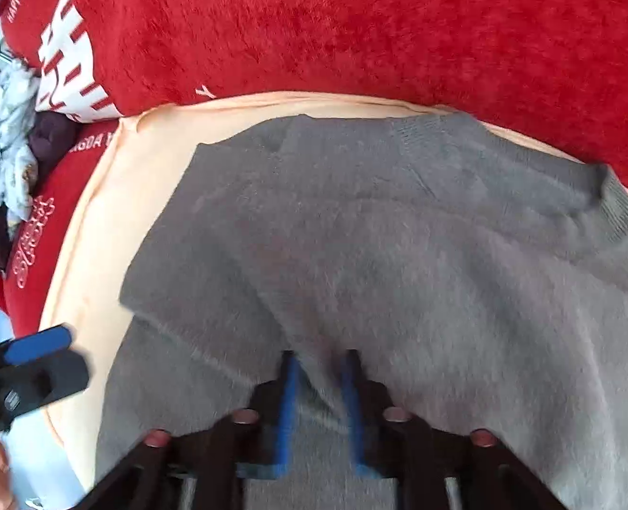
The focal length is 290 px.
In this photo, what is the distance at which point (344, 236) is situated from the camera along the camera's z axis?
0.158 m

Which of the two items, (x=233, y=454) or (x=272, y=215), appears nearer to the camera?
(x=233, y=454)

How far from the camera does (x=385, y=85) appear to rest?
0.221m

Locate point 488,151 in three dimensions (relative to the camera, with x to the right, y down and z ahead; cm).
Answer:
(12.9, -8.1, 18.0)

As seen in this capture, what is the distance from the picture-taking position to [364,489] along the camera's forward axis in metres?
0.099

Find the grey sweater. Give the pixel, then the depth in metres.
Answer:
[420, 271], 0.142 metres

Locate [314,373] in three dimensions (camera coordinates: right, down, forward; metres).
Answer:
(0.000, 0.050, 0.117)

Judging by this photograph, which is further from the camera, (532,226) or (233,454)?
(532,226)

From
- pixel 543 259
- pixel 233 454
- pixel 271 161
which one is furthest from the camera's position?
pixel 271 161

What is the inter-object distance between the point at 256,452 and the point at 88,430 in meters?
0.300

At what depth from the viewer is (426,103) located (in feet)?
0.738

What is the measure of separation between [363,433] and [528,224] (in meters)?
0.174

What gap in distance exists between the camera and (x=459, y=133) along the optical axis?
7.44 inches

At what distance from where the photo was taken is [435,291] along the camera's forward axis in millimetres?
137

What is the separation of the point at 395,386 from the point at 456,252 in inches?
3.07

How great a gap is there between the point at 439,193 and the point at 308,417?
6.11 inches

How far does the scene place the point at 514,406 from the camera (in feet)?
0.350

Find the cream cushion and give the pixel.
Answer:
(88, 228)

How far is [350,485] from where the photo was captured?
10.0 centimetres

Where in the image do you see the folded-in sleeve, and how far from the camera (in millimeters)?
(306, 342), 127 millimeters
